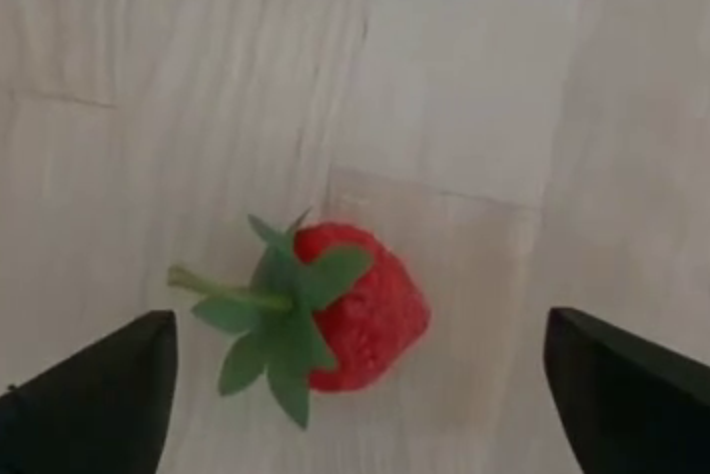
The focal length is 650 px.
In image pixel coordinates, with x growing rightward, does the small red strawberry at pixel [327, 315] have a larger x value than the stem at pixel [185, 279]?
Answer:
Yes.
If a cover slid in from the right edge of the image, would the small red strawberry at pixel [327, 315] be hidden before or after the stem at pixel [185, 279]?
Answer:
Before.
